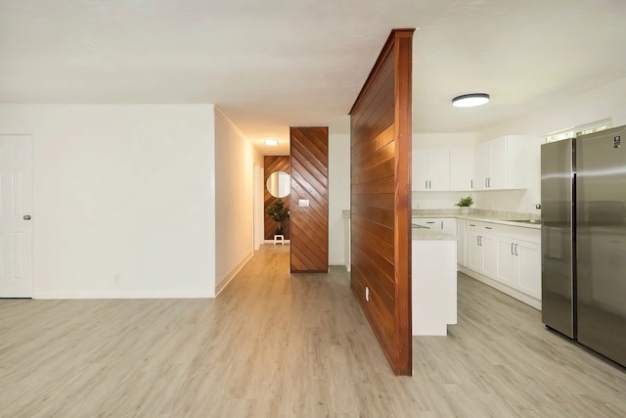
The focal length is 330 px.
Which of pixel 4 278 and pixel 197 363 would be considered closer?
pixel 197 363

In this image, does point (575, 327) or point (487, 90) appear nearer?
point (575, 327)

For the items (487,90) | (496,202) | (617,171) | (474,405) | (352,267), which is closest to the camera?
(474,405)

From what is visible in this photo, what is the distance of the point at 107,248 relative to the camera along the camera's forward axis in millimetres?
4336

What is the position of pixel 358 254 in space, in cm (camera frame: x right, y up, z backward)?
(59, -58, -425)

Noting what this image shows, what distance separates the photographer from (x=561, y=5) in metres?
2.10

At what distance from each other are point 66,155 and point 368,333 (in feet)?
14.5

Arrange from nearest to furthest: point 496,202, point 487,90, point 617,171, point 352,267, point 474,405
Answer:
point 474,405 → point 617,171 → point 487,90 → point 352,267 → point 496,202

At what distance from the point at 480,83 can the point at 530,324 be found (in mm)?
2620

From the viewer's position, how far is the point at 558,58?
2910mm

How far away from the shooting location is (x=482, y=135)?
6074 mm

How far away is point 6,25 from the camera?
91.9 inches

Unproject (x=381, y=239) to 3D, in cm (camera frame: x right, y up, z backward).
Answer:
(62, -27, -296)

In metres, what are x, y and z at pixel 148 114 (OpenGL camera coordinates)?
(-2.18, 1.25, -4.32)

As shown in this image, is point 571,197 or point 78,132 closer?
point 571,197

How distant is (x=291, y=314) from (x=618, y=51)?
391 centimetres

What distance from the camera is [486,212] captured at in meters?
5.91

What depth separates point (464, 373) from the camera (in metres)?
2.45

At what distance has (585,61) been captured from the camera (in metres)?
2.99

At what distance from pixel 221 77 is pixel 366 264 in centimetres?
253

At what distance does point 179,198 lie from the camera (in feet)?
14.3

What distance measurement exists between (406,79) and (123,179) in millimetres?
3781

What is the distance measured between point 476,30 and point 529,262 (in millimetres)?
2875
